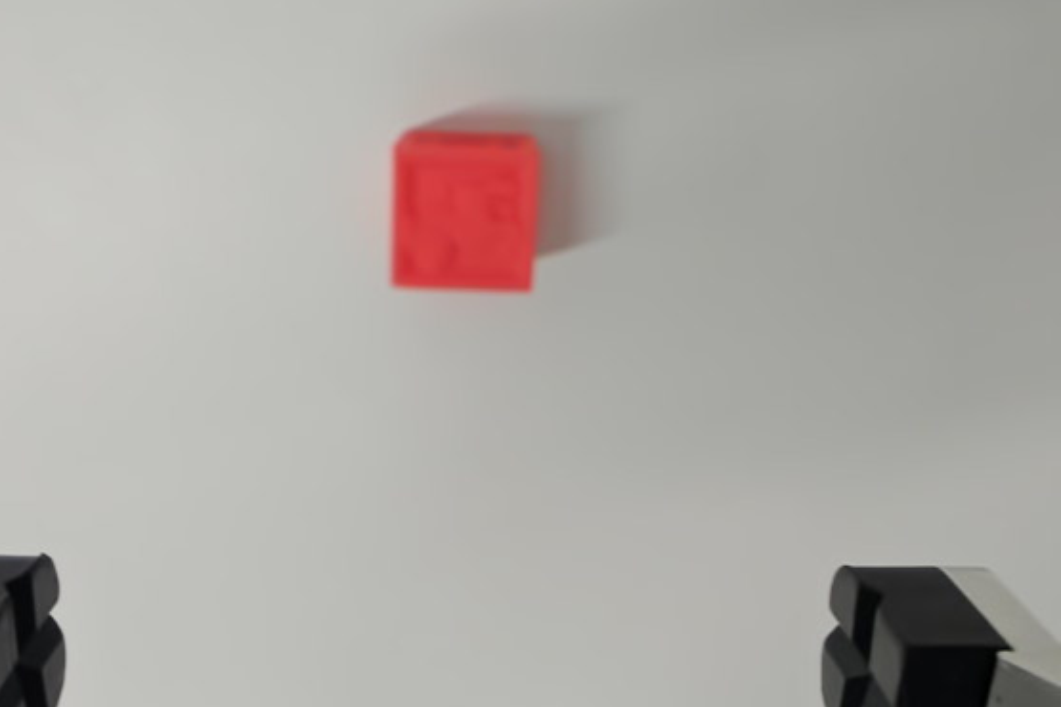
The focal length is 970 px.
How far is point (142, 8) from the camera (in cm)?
38.4
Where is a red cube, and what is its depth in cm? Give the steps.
Location: (463, 186)
Endpoints: (463, 287), (468, 134)
Span in pixels = √((468 - 463)² + (287 - 134)²) = 153 px
Real span ≈ 6.0 cm
Distance from the camera = focal length · real span / span in pixels = 970 · 6.0 / 153 = 38.0 cm
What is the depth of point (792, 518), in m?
0.446
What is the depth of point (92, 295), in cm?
41.7
